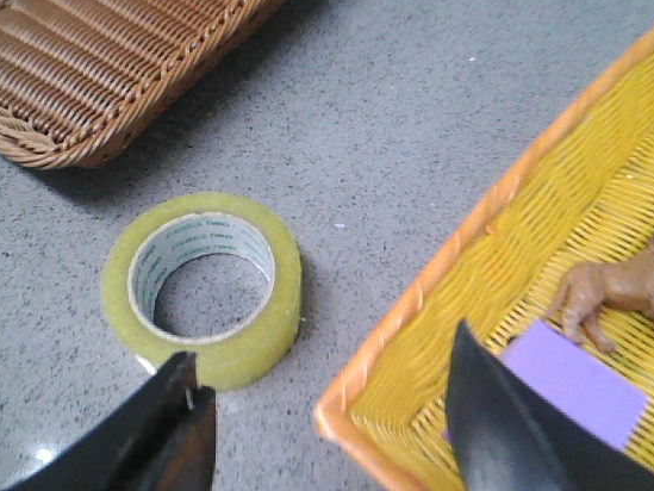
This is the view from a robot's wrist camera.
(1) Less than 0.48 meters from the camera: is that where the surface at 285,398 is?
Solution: yep
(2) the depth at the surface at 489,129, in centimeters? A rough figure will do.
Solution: 44 centimeters
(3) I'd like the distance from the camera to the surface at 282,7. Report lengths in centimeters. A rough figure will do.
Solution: 50 centimeters
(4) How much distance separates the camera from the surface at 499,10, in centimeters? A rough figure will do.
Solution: 51 centimeters
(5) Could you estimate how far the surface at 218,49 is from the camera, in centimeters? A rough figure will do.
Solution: 43 centimeters
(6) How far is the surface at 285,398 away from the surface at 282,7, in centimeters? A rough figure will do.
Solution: 33 centimeters
